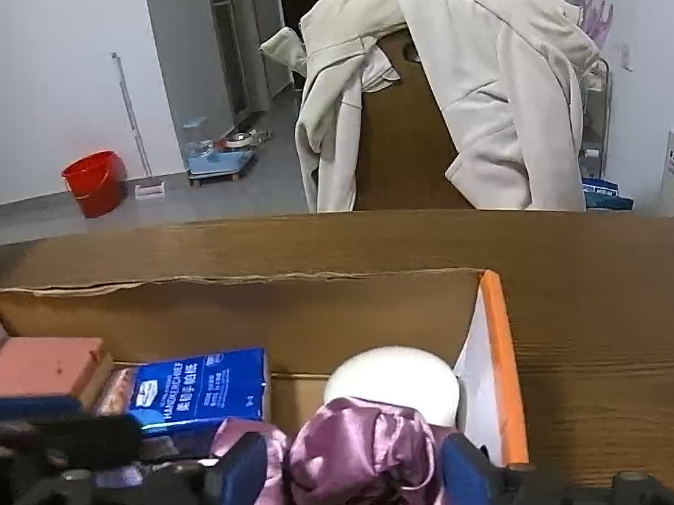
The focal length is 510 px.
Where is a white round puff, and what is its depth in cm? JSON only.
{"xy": [396, 378], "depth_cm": 22.5}
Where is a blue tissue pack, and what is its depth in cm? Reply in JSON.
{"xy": [205, 388], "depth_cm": 24.0}
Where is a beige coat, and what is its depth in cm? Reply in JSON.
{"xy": [491, 90], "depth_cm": 76.4}
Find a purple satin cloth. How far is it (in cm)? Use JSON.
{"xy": [362, 467], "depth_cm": 14.1}
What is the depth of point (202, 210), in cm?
231.1
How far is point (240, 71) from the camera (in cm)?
326.5
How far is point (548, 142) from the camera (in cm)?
75.7
